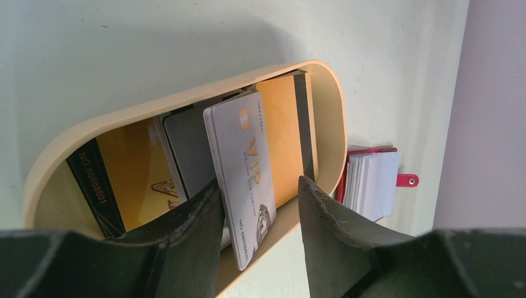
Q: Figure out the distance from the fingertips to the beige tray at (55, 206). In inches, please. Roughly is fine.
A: 4 inches
